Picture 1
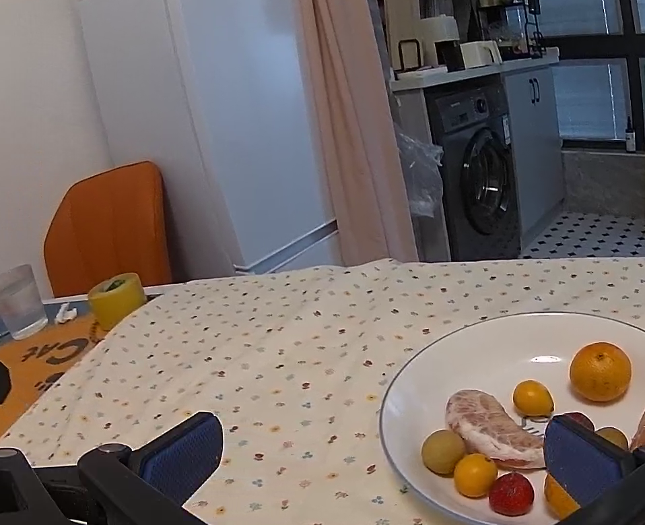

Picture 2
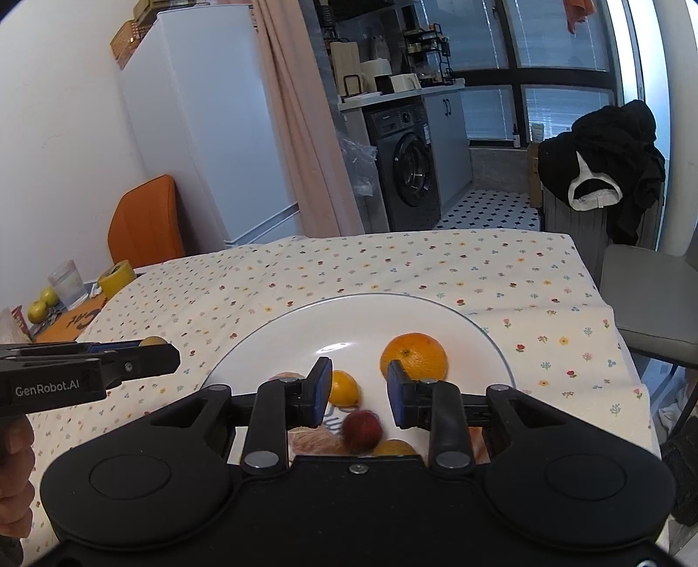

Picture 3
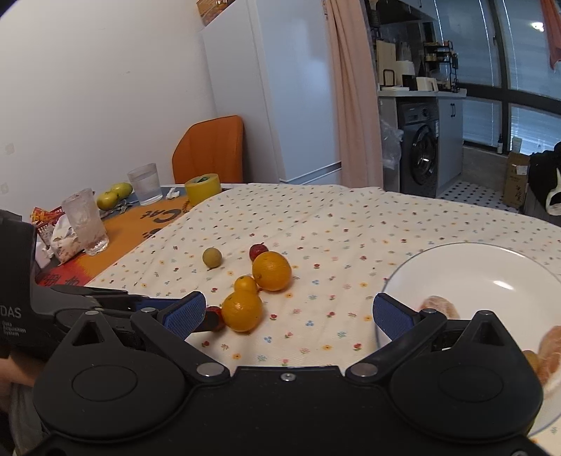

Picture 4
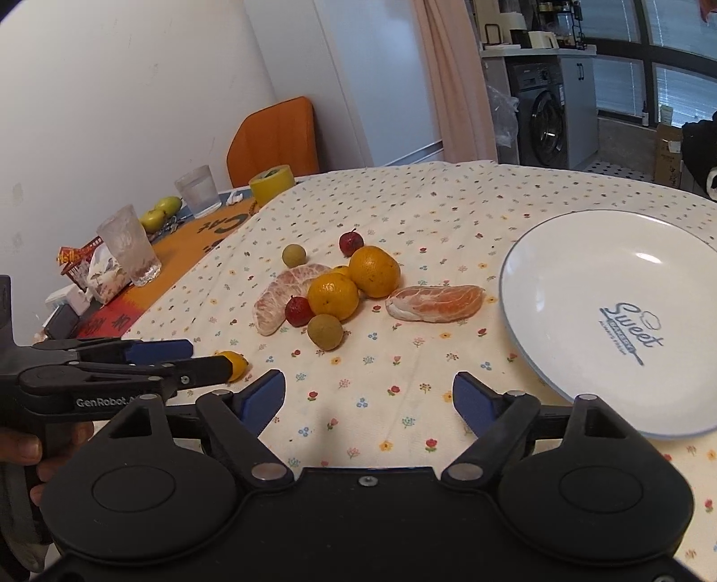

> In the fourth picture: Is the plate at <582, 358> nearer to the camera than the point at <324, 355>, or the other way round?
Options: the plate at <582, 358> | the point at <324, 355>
the plate at <582, 358>
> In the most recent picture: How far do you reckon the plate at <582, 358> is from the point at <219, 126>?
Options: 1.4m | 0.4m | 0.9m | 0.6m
1.4m
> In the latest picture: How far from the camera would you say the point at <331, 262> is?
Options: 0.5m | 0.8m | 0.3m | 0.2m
0.3m
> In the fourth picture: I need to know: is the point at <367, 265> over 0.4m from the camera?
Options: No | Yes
No
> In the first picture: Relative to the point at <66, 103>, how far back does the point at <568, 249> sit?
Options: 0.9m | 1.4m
0.9m
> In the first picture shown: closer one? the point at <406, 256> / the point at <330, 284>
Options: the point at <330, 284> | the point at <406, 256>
the point at <330, 284>
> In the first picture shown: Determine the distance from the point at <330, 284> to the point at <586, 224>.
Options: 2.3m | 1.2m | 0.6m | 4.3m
2.3m
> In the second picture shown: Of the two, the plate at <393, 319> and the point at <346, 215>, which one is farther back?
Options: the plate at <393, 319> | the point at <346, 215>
the point at <346, 215>
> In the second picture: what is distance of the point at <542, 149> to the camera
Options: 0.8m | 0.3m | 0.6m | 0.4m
0.8m
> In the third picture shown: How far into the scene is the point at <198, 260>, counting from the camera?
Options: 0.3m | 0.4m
0.4m
